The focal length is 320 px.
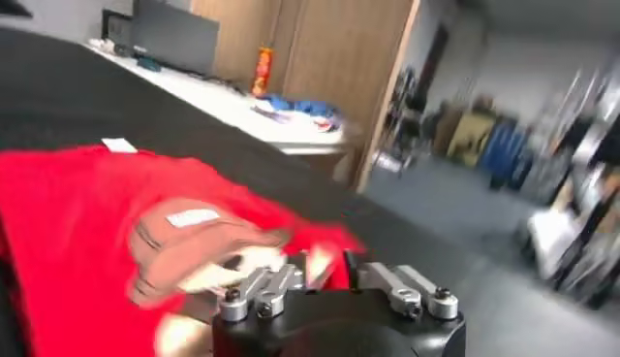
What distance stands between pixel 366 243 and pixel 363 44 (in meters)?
1.208

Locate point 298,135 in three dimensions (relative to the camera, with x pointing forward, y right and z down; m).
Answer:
(0.852, -0.035, -0.130)

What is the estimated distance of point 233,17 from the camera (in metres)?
1.694

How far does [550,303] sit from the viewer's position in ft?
0.931

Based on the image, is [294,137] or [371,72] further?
[371,72]

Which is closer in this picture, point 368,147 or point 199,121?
point 199,121

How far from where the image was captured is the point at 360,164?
1201 millimetres

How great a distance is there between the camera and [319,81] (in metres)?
1.467

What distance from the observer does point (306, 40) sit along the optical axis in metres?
1.432

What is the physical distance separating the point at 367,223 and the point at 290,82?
127.6cm

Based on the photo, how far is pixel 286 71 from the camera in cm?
150.9

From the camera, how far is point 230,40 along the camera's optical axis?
5.652 feet

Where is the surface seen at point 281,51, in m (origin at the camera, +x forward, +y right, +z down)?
(1.501, -0.144, -0.622)

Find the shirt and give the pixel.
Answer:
(88,213)

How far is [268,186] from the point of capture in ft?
1.426

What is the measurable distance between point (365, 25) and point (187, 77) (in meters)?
0.802

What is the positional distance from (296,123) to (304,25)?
758 mm

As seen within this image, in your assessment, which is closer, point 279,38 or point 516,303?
point 516,303
